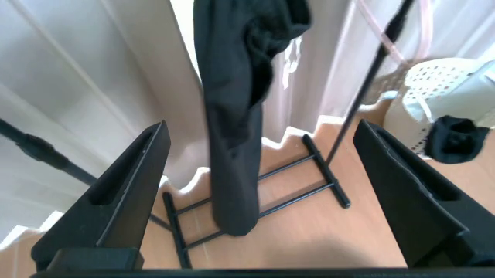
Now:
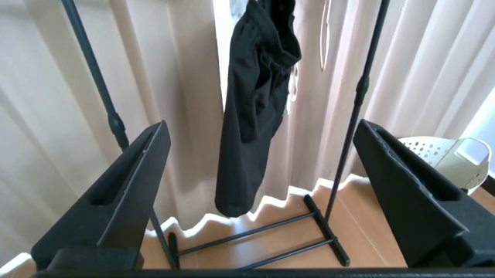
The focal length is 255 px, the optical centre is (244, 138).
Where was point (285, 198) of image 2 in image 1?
[281, 141]
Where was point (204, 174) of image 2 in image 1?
[189, 137]
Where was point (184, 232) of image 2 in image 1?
[179, 191]
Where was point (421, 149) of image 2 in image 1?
[439, 73]
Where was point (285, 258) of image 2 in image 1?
[285, 207]
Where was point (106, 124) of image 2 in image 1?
[41, 113]
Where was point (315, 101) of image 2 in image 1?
[319, 37]
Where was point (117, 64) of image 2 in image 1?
[14, 34]
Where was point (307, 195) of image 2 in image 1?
[306, 135]
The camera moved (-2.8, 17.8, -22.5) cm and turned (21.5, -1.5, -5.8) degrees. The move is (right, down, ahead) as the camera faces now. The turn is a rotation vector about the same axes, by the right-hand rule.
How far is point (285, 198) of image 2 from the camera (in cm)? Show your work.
Same point in image 1: (281, 141)
Lens distortion: small
Without the rotation = (281, 141) rotated by (-21.5, 1.5, 5.8) degrees = (286, 247)
Shift in y = 247 - 198 = 49 px
Pixels from centre = 247 - 138 = 109 px
Depth = (focal length * move down - pixels from centre * move ahead) / shift = (255 * 17.8 - 109 * (-22.5)) / 49 = (4539 - (-2452.5)) / 49 = 6991.5 / 49 = 142.7 cm
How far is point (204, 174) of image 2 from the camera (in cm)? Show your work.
Same point in image 1: (189, 137)
Lens distortion: small
Without the rotation = (189, 137) rotated by (-21.5, 1.5, 5.8) degrees = (188, 231)
Shift in y = 231 - 174 = 57 px
Pixels from centre = 231 - 138 = 93 px
Depth = (focal length * move down - pixels from centre * move ahead) / shift = (255 * 17.8 - 93 * (-22.5)) / 57 = (4539 - (-2092.5)) / 57 = 6631.5 / 57 = 116.3 cm
